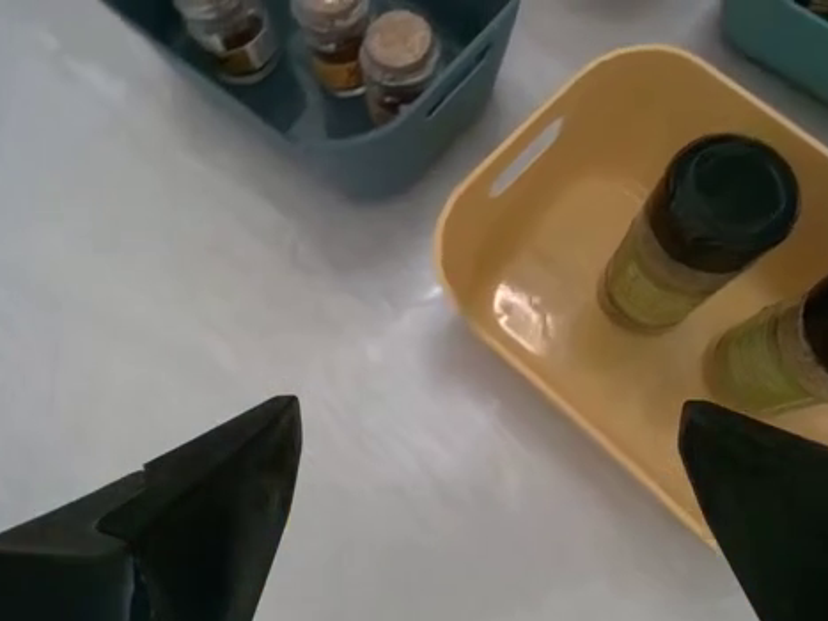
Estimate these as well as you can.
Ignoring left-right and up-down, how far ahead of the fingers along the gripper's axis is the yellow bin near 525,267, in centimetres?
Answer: It's 18.3 cm.
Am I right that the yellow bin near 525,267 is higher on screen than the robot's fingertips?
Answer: Yes.
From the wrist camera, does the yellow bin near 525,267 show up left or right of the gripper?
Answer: I'd say right.
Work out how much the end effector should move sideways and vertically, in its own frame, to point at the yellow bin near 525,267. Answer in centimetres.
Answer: Move the gripper 3.3 cm right and 2.0 cm down.
